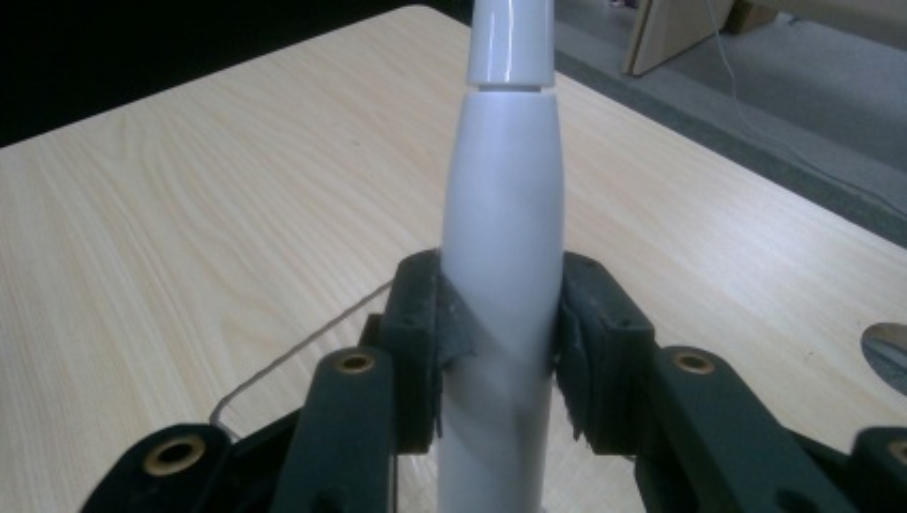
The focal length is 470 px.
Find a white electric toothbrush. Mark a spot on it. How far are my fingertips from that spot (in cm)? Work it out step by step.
Where the fingertips would meet: at (489, 283), depth: about 11.2 cm
White electric toothbrush: at (501, 246), depth: about 8.4 cm
Ahead = object depth - fingertip depth = 8.4 - 11.2 = -2.8 cm
Right of the fingertips: about 0.0 cm
Down from the fingertips: about -0.8 cm
Straight-line distance = sqrt(ahead^2 + right^2 + down^2) = sqrt((-2.8)^2 + 0.0^2 + (-0.8)^2) = 2.9 cm
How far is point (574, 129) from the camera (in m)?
0.38
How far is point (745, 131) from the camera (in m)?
1.38
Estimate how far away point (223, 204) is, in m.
0.33
